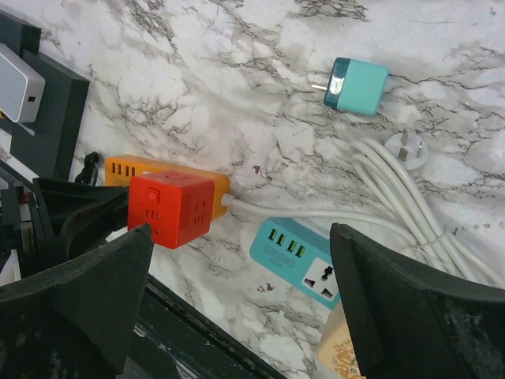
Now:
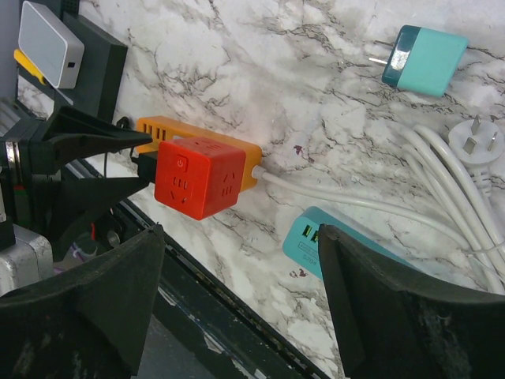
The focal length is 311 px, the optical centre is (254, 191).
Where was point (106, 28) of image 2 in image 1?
[67, 64]
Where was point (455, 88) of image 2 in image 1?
[385, 108]
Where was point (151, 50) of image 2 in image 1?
[113, 83]
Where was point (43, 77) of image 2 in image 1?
[1, 112]
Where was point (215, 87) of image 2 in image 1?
[176, 116]
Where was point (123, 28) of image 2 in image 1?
[85, 64]
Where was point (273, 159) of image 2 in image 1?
[234, 180]
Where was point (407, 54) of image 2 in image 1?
[342, 80]
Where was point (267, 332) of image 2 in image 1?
[239, 352]
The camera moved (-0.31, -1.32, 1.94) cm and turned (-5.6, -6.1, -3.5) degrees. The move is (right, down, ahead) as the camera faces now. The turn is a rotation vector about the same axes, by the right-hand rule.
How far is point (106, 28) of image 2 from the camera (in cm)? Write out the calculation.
In image 1: (67, 64)
Lens distortion: small
Without the rotation = (67, 64) rotated by (5.6, 6.1, 3.5) degrees = (111, 25)
Shift in x = 111 - 106 = 5 px, too small to triangulate
Estimated depth ~ 40.4 cm
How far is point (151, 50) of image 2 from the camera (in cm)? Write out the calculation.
In image 1: (113, 83)
Lens distortion: small
Without the rotation = (113, 83) rotated by (5.6, 6.1, 3.5) degrees = (154, 45)
Shift in y = 45 - 50 = -5 px, too small to triangulate
Estimated depth ~ 37.3 cm
